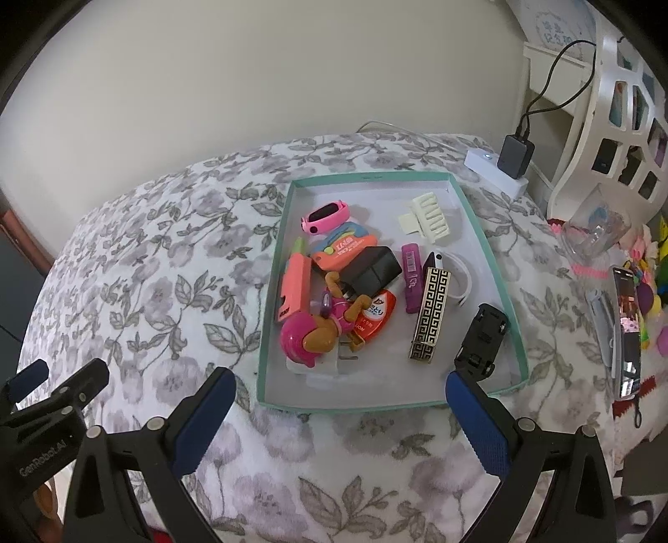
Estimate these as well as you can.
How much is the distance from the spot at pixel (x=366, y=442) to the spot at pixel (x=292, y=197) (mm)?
~304 mm
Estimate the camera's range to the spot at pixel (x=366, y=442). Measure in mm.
~188 mm
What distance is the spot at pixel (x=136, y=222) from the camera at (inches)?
~16.2 in
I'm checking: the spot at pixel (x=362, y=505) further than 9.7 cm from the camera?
yep
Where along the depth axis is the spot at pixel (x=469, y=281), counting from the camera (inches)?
~9.2 in
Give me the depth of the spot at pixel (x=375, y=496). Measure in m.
~0.160 m
